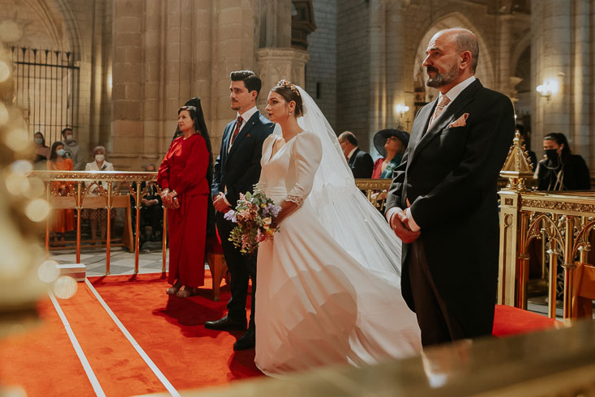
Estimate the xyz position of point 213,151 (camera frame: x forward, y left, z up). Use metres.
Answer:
(7.21, 1.14, 0.64)

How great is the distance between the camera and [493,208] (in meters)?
2.58

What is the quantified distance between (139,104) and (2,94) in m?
7.67

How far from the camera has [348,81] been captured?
67.4 feet

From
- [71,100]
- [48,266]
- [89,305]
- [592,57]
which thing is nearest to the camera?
[48,266]

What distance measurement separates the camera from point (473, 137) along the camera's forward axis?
2492 mm

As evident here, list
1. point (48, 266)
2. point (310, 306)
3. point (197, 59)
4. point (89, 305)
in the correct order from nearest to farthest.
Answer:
1. point (48, 266)
2. point (310, 306)
3. point (89, 305)
4. point (197, 59)

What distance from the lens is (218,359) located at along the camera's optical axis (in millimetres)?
3598

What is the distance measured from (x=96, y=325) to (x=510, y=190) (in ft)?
11.3

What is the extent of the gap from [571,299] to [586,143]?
1021cm

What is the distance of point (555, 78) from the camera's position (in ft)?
42.3

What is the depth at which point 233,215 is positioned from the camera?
3.29m

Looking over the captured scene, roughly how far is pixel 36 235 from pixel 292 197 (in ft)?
9.09

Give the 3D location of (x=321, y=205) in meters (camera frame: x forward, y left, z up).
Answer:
(3.75, -0.16, -0.04)

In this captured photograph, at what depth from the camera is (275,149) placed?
11.7 feet

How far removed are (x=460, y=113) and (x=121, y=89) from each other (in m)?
6.23

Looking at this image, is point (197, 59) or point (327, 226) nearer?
point (327, 226)

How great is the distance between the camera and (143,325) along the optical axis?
4245 millimetres

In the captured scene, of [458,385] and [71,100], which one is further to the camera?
[71,100]

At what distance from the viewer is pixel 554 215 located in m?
4.15

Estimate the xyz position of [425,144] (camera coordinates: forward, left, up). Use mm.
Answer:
(2647, -609, 263)

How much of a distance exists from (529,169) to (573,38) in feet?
33.4

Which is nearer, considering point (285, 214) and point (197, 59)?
point (285, 214)
